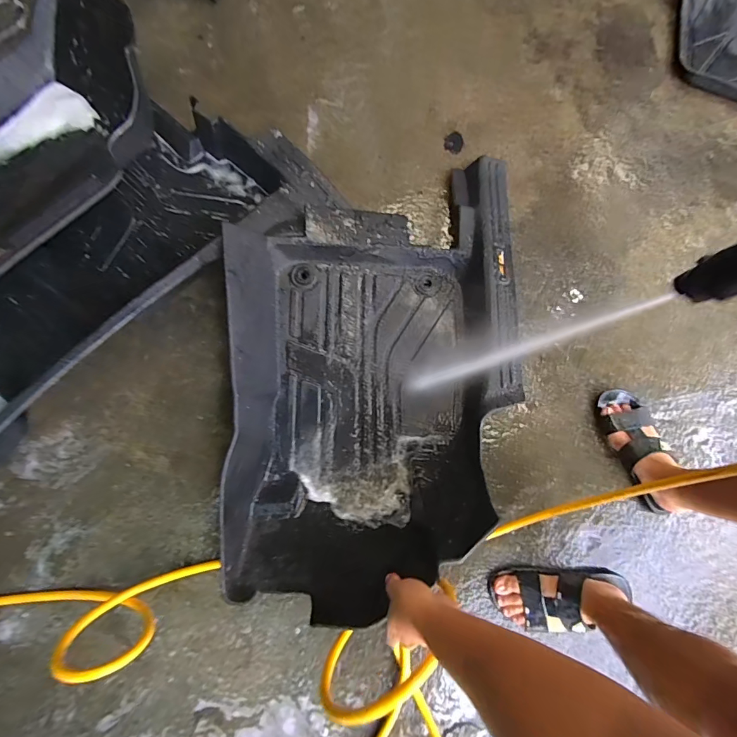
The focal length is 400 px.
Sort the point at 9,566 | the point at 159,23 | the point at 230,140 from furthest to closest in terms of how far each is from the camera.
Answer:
the point at 159,23
the point at 230,140
the point at 9,566

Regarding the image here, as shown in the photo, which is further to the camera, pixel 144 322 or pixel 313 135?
pixel 313 135

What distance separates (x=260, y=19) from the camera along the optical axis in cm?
124.7

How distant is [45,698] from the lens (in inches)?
31.73

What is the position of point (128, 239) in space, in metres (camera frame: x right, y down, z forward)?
(-0.619, -0.334, 1.045)

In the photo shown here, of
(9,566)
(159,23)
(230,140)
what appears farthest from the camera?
(159,23)

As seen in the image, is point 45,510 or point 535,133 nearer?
point 45,510

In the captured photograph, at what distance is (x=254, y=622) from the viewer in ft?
2.737

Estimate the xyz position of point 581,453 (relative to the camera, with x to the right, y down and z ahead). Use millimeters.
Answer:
(482, 191, 915)

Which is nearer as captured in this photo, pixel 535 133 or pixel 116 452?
pixel 116 452

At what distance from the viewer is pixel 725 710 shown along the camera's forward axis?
1.494 ft

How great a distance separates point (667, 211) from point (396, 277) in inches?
29.32

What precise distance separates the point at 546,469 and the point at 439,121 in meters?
0.968

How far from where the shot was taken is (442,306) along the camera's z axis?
97.6 centimetres

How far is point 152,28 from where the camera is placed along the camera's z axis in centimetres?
134.8

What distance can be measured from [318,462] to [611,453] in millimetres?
660

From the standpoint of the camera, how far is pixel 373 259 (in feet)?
3.166

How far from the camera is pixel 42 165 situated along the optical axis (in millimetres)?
1052

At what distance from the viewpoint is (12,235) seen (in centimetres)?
88.5

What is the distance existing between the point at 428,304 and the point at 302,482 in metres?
0.508

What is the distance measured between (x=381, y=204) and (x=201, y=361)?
1.990 feet

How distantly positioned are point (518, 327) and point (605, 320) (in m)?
0.570

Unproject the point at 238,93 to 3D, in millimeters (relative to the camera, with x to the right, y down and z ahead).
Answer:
(-371, -784, 1154)
